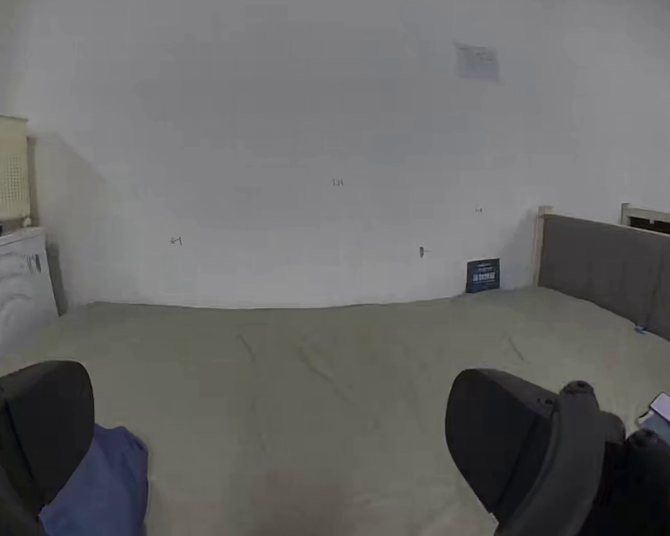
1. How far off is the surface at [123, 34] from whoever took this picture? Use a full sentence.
The depth of the surface at [123, 34] is 866 millimeters.
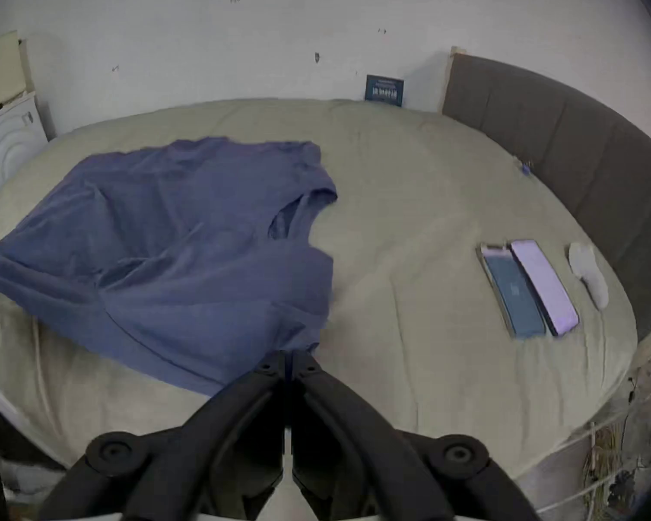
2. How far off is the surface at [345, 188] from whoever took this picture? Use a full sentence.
The depth of the surface at [345, 188] is 358 millimeters.
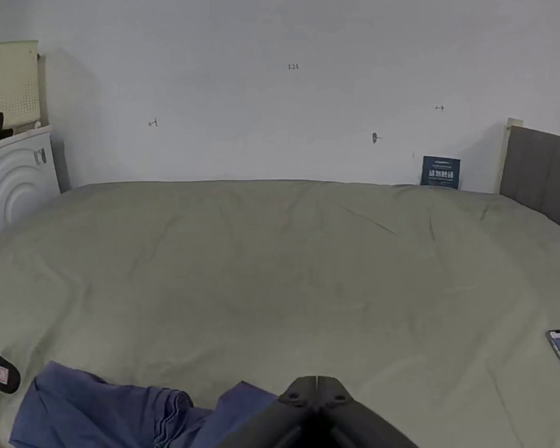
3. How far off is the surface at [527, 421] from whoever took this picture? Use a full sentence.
The depth of the surface at [527, 421] is 205 millimeters.
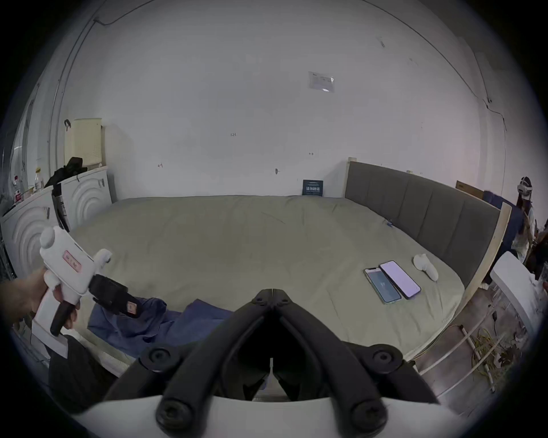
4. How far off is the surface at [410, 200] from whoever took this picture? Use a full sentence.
The depth of the surface at [410, 200] is 582 millimeters.
